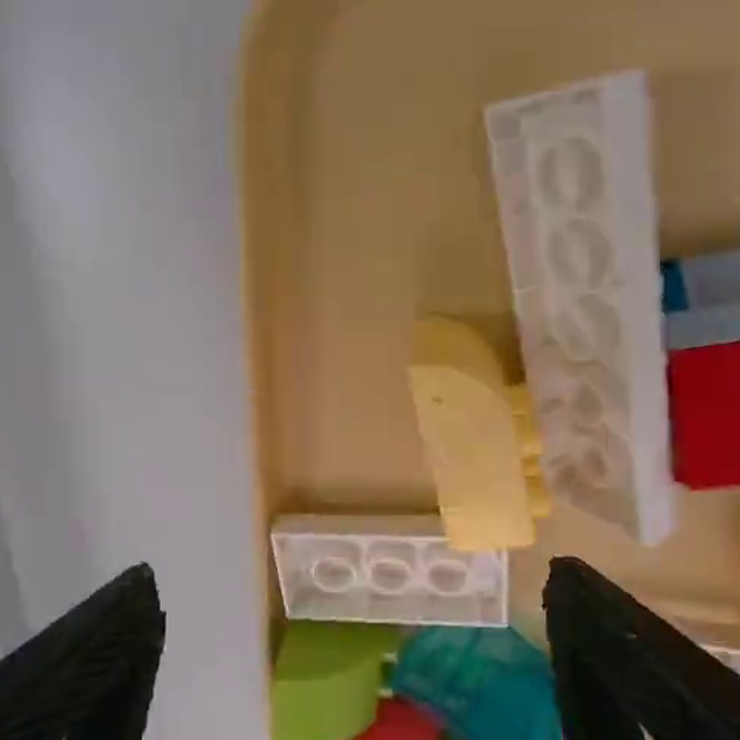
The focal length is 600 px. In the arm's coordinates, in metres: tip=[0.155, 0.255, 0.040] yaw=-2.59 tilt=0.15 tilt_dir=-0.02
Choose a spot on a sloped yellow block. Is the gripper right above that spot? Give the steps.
Sloped yellow block: pixel (472, 463)
Where the gripper would land: (387, 405)
Gap right in the picture ~ 0.021 m
Gap up in the picture ~ -0.001 m
Picture right, in the arm's axes = (cos(yaw), sin(yaw)) = (cos(-2.59), sin(-2.59)) = (-0.852, -0.524)
Picture up, in the arm's axes = (-sin(yaw), cos(yaw)) = (0.524, -0.852)
Move = gap right * picture right + gap up * picture up = 0.021 * (-0.852, -0.524) + (-0.001) * (0.524, -0.852) = (-0.018, -0.010) m
New position = tip + move = (0.155, 0.255) + (-0.018, -0.010) = (0.137, 0.245) m
Distance to move = sqrt((-0.018)**2 + (-0.010)**2) = 0.021 m
Lined up (within 0.02 m)? 0.021 >= 0.02, so no
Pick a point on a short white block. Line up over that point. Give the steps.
Short white block: pixel (387, 569)
Where the gripper would land: (387, 405)
Gap right in the picture ~ 0.001 m
Gap up in the picture ~ -0.048 m
Picture right, in the arm's axes = (cos(yaw), sin(yaw)) = (cos(-2.59), sin(-2.59)) = (-0.852, -0.524)
Picture up, in the arm's axes = (-sin(yaw), cos(yaw)) = (0.524, -0.852)
Move = gap right * picture right + gap up * picture up = 0.001 * (-0.852, -0.524) + (-0.048) * (0.524, -0.852) = (-0.026, 0.040) m
New position = tip + move = (0.155, 0.255) + (-0.026, 0.040) = (0.129, 0.295) m
Distance to move = sqrt((-0.026)**2 + 0.040**2) = 0.048 m
Lined up already (within 0.02 m)? 0.048 >= 0.02, so no
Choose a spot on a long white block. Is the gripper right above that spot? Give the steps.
Long white block: pixel (588, 307)
Where the gripper would land: (387, 405)
Gap right in the picture ~ 0.044 m
Gap up in the picture ~ 0.033 m
Picture right, in the arm's axes = (cos(yaw), sin(yaw)) = (cos(-2.59), sin(-2.59)) = (-0.852, -0.524)
Picture up, in the arm's axes = (-sin(yaw), cos(yaw)) = (0.524, -0.852)
Move = gap right * picture right + gap up * picture up = 0.044 * (-0.852, -0.524) + 0.033 * (0.524, -0.852) = (-0.020, -0.051) m
New position = tip + move = (0.155, 0.255) + (-0.020, -0.051) = (0.135, 0.204) m
Distance to move = sqrt((-0.020)**2 + (-0.051)**2) = 0.055 m
Lined up (within 0.02 m)? 0.055 >= 0.02, so no
